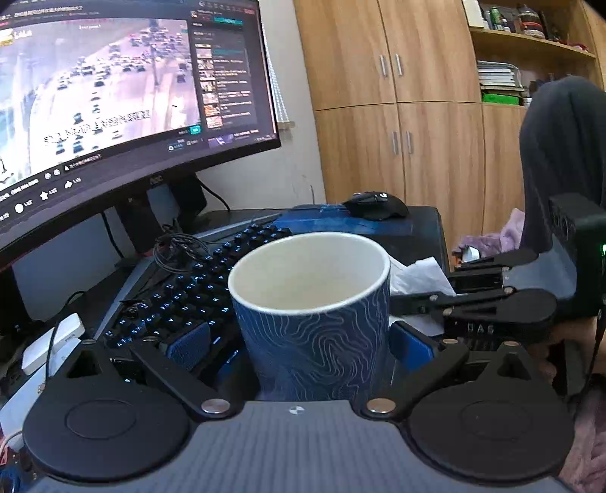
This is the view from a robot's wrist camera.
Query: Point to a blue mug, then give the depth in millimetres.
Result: (314, 334), 109 millimeters
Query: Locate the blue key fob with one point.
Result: Not in this picture
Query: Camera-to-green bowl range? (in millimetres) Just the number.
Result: Not in frame
